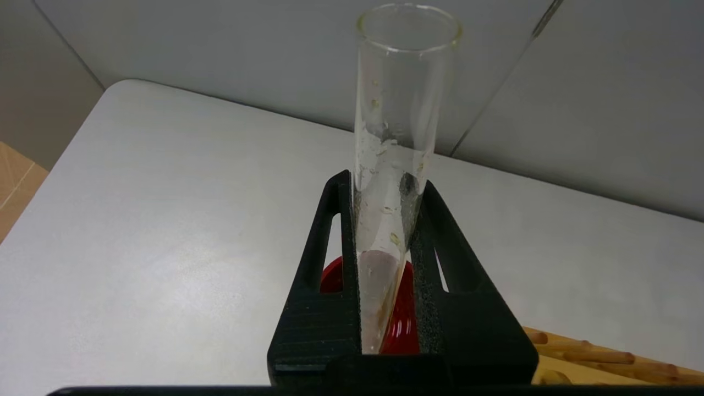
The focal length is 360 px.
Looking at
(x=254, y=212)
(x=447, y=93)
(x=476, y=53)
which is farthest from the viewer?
(x=254, y=212)

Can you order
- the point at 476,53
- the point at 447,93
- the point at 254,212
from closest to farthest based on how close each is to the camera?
the point at 476,53 < the point at 447,93 < the point at 254,212

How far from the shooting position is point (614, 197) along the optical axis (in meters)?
0.389

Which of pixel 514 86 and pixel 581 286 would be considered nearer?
pixel 514 86

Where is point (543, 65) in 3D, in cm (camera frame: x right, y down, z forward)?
(14.7, -9.9, 26.7)

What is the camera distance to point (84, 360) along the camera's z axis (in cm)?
28.5

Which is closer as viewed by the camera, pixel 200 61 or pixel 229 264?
pixel 229 264

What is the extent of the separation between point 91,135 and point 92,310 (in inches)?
7.28

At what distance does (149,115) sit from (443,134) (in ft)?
1.047

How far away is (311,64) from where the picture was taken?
1.070 feet

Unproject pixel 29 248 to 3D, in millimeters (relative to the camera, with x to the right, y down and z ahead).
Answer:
(-289, 48, 319)

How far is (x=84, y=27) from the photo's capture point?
0.350m

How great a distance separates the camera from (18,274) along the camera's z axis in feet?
1.014

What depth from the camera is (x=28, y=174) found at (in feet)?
3.589

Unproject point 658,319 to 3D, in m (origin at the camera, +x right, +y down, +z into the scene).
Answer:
(0.292, 0.117, 0.331)

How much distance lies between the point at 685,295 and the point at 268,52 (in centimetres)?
46.2

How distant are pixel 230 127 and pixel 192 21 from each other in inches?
4.37

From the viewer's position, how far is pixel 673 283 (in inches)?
13.67

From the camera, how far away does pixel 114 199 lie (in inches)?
13.58

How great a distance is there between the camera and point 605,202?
379mm

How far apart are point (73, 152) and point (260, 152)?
0.627 ft

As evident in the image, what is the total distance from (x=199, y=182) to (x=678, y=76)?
404 mm

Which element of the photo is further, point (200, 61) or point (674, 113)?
point (200, 61)
